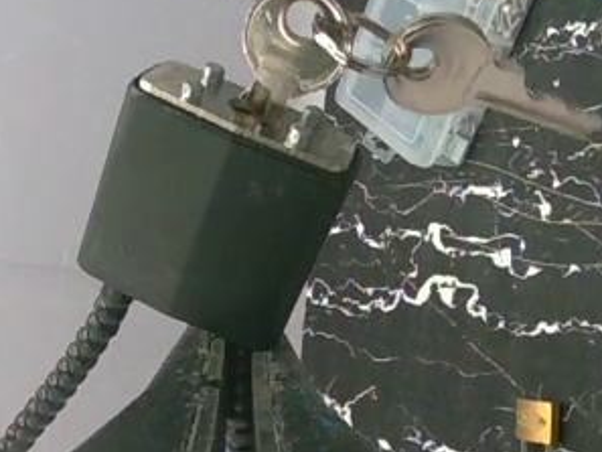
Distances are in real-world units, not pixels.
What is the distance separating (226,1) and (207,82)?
710mm

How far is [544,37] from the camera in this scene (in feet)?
1.963

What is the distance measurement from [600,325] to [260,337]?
453 mm

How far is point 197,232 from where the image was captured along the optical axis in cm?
12.1

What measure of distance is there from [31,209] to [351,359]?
0.976ft

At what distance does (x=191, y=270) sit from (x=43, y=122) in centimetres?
63.6

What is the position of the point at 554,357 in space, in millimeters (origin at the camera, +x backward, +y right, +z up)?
(-564, 160, -84)

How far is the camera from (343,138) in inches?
4.92

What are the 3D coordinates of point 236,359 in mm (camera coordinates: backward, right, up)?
(-128, -10, -20)

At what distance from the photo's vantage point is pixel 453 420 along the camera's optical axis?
638 mm

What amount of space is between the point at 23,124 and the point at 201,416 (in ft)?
2.150

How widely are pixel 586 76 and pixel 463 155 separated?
0.376 feet

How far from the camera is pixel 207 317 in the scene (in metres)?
0.123

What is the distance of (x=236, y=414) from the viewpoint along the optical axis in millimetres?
118

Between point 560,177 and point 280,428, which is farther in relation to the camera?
point 560,177

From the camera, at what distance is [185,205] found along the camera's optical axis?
120 mm

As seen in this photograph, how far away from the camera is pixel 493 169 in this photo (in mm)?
627

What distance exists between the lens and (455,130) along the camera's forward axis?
639mm

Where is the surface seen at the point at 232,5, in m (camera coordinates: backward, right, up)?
(-0.805, -0.064, 0.202)
